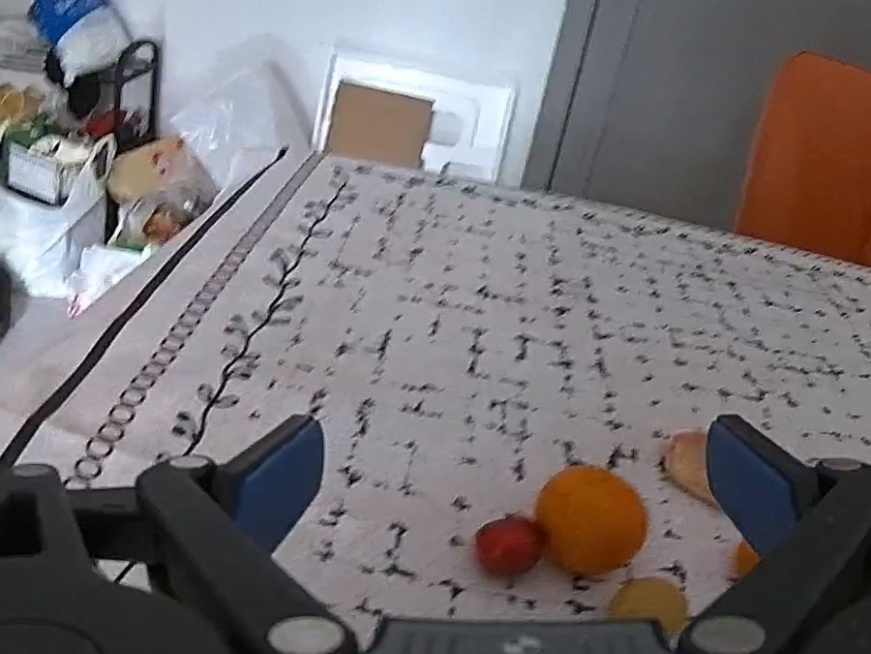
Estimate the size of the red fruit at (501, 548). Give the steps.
True size ~ 2.3 cm
Endpoints: (477, 557), (542, 535)
Size in the image = sqrt((542 - 477)**2 + (557 - 535)**2) = 69 px
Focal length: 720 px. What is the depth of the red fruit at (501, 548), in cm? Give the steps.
Depth = focal length * true size / size in the image = 720 * 2.3 / 69 = 24.0 cm
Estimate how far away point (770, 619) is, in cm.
6.2
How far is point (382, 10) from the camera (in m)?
1.645
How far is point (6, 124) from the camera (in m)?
1.406
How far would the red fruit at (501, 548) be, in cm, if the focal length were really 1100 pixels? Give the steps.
Depth = focal length * true size / size in the image = 1100 * 2.3 / 69 = 36.7 cm
